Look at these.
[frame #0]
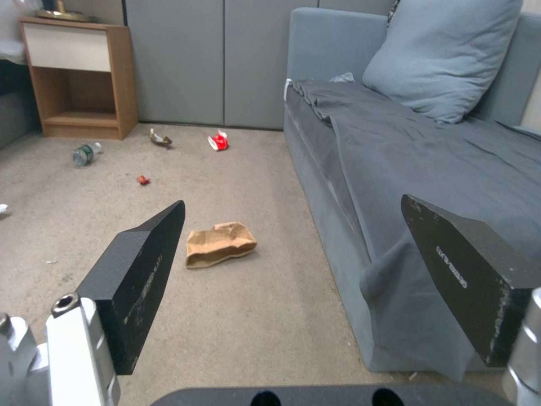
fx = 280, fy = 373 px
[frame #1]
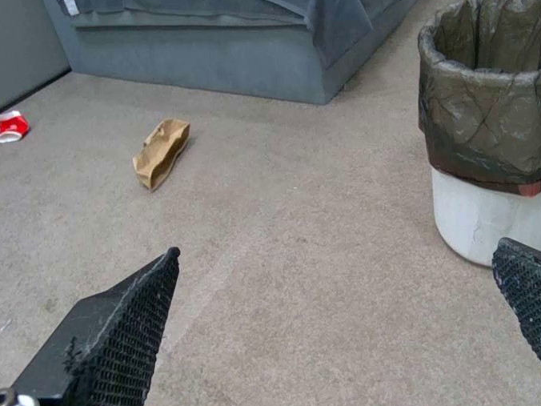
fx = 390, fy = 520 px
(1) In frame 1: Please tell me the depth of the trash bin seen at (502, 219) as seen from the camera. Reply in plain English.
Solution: About 585 mm from the camera.
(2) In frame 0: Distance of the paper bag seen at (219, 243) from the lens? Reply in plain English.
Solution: 842 mm.
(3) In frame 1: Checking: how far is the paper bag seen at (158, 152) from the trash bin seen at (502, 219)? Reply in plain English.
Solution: Straight line: 854 mm.
